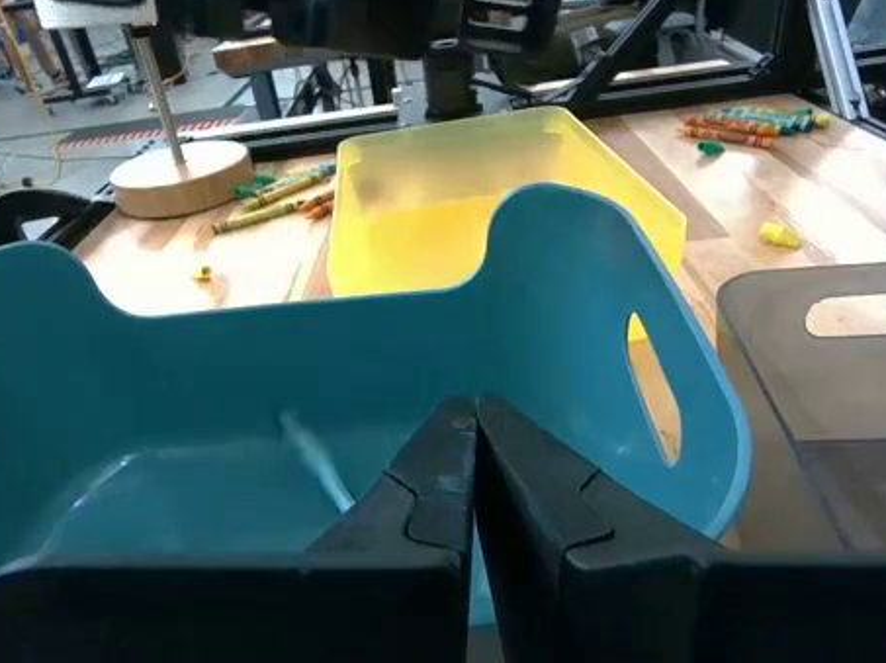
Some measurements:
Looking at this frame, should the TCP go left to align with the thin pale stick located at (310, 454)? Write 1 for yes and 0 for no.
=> 1
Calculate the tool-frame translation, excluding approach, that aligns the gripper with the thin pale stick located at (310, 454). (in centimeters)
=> 6.2 left / 11.1 down
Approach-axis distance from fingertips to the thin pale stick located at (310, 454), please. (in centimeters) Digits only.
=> 16.7
